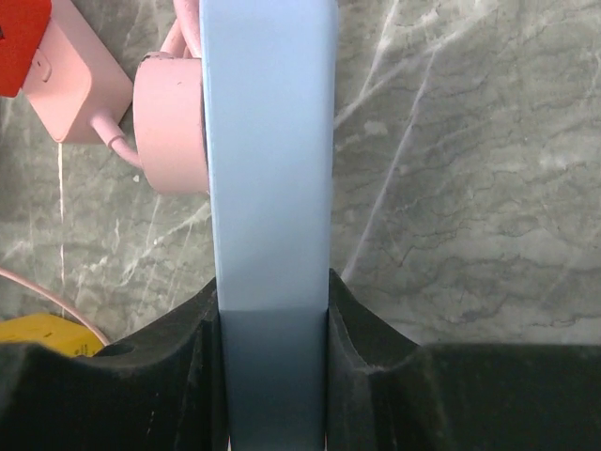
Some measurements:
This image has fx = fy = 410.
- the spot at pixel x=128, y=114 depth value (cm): 21
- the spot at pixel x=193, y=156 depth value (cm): 9
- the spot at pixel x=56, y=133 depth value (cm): 20
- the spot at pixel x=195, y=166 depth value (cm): 10
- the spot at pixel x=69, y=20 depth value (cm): 20
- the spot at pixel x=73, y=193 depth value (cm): 24
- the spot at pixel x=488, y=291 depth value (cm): 14
